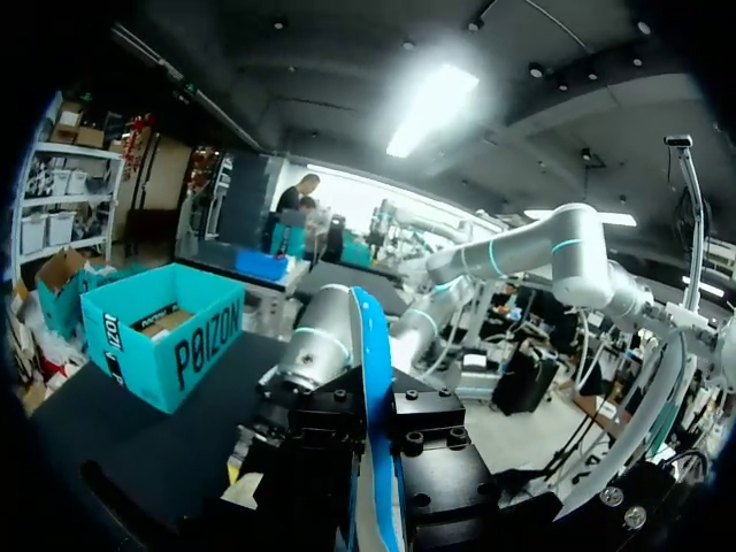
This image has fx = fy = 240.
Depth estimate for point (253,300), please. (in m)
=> 1.53
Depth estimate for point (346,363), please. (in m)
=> 0.39
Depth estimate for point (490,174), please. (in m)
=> 3.48
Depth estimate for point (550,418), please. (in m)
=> 1.71
